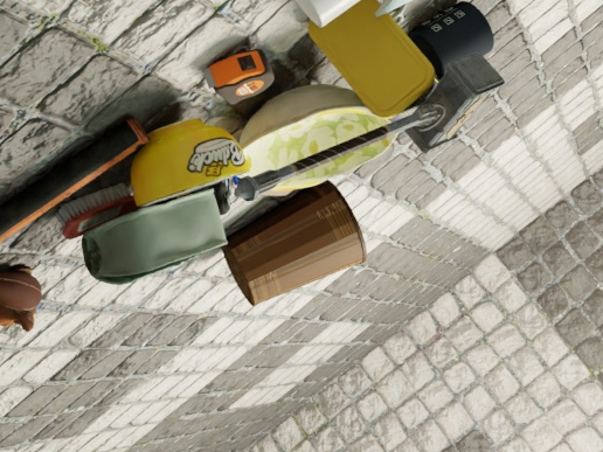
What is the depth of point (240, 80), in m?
1.030
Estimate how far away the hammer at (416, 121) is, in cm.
95.3
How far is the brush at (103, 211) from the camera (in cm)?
113.0
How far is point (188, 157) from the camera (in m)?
1.031
